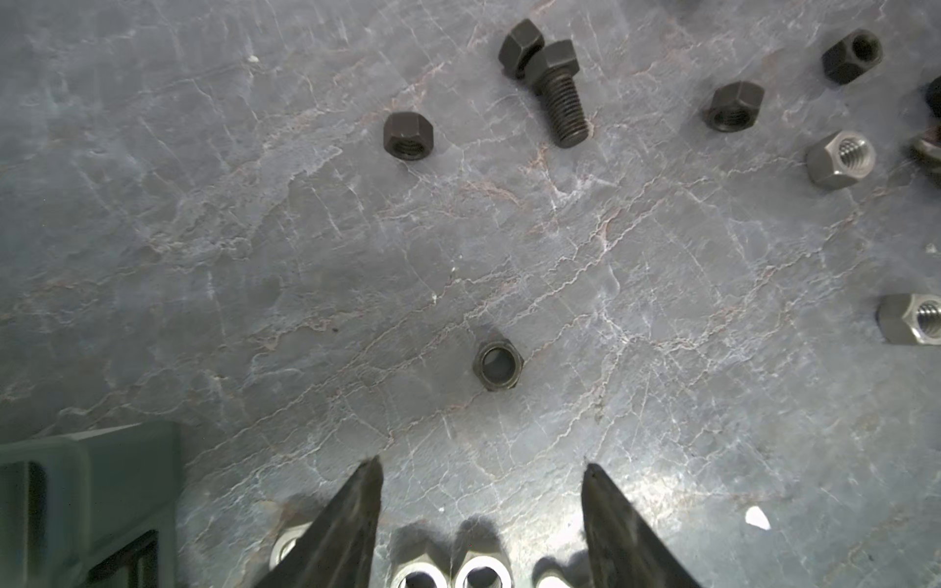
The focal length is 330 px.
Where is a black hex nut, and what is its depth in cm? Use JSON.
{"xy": [854, 56], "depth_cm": 17.2}
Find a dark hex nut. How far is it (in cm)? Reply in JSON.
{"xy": [524, 41], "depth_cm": 15.3}
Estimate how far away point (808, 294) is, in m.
0.17
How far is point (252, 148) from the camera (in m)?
0.16
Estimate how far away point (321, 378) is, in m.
0.15
